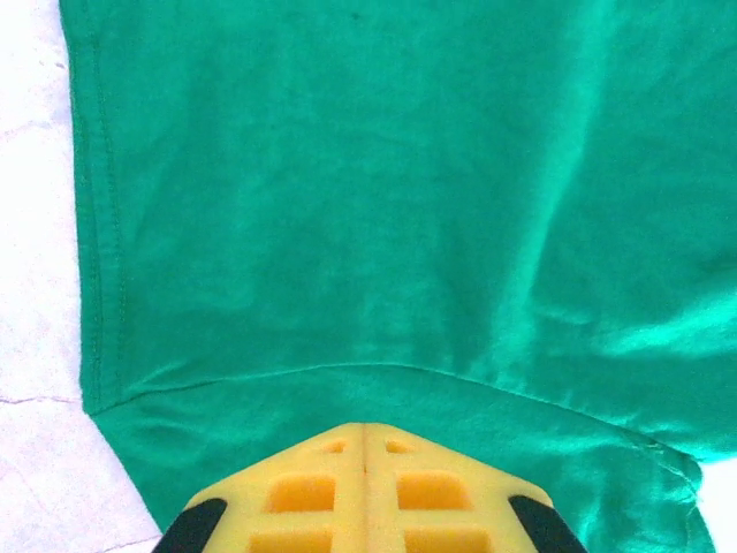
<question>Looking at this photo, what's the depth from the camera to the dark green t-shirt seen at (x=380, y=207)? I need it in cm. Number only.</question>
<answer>15.0</answer>
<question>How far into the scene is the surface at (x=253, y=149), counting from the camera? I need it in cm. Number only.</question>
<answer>14.2</answer>
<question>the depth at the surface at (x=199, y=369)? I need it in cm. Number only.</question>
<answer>14.4</answer>
